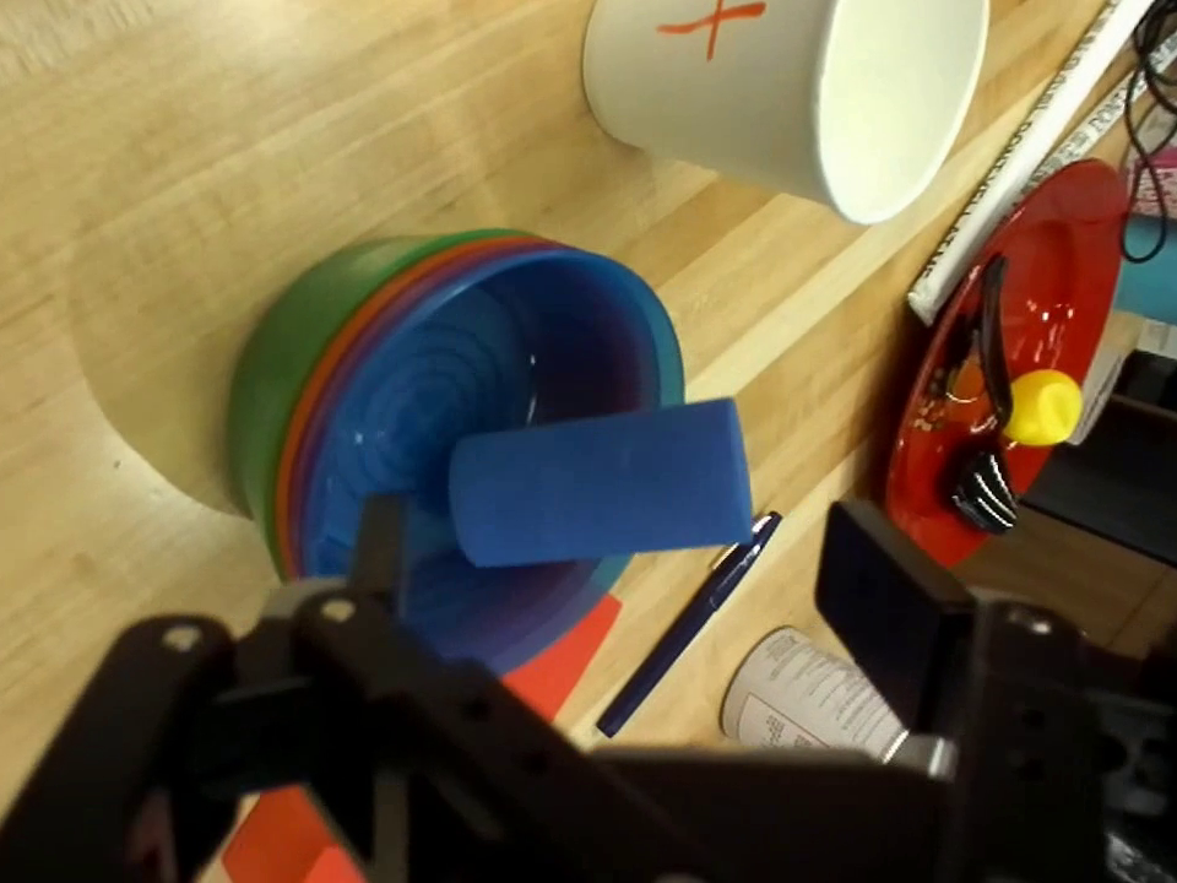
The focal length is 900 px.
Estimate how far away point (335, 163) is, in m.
0.238
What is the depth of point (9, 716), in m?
0.236
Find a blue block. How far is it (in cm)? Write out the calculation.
Pixel: (598, 483)
Opposite edges: (450, 504), (747, 469)
Apparent size = sqrt((747 - 450)**2 + (504 - 469)**2) = 299 px
Real size ~ 7.9 cm
Distance from the camera = focal length * real size / apparent size = 900 * 7.9 / 299 = 23.8 cm
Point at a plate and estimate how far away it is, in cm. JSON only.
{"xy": [1056, 281], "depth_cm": 56.5}
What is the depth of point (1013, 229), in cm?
48.1
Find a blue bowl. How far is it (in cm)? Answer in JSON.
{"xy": [421, 393], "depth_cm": 25.0}
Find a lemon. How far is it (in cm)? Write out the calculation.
Pixel: (1041, 410)
Opposite edges: (1037, 446), (1053, 369)
Apparent size = sqrt((1053 - 1037)**2 + (446 - 369)**2) = 79 px
Real size ~ 4.9 cm
Distance from the camera = focal length * real size / apparent size = 900 * 4.9 / 79 = 55.8 cm
